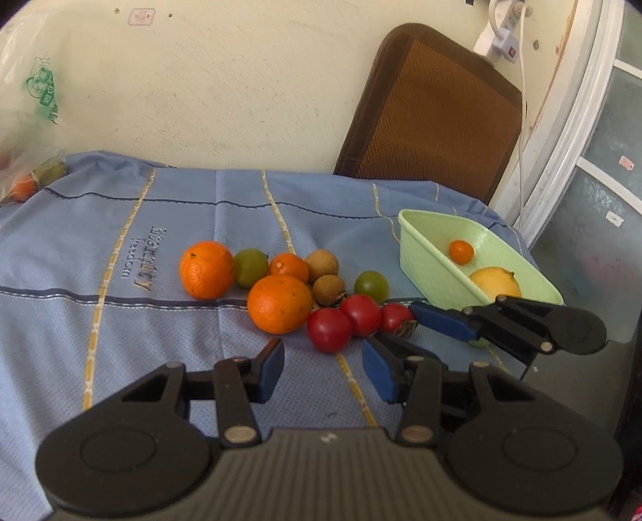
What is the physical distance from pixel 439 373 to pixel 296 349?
11.2 centimetres

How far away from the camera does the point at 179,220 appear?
0.263 metres

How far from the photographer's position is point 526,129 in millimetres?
503

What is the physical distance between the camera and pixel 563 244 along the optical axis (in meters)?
0.492

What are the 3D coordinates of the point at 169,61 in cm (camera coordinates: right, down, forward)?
(-19.7, -26.6, 26.0)

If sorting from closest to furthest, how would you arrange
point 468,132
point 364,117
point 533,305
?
point 533,305 → point 364,117 → point 468,132

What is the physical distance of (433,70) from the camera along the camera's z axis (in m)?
0.345

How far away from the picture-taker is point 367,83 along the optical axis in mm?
350

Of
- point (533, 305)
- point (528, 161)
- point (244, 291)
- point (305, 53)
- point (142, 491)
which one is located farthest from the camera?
point (528, 161)

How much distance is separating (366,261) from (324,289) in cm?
9.4

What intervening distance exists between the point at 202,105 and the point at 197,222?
18.0 cm

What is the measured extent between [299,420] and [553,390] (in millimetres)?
136

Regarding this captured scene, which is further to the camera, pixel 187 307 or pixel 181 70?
pixel 181 70

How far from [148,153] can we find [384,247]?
339mm

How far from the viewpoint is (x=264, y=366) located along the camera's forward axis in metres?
0.111

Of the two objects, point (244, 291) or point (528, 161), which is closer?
point (244, 291)

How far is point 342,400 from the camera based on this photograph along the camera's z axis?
16.4 centimetres

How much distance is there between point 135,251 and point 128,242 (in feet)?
0.061

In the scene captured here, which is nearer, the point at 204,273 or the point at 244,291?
the point at 204,273

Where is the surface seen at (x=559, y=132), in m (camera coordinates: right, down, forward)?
(0.525, -0.325, 0.466)

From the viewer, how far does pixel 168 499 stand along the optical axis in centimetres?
3.6

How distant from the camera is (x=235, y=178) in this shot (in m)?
0.371

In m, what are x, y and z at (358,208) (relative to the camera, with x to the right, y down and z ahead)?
(0.040, -0.092, 0.401)
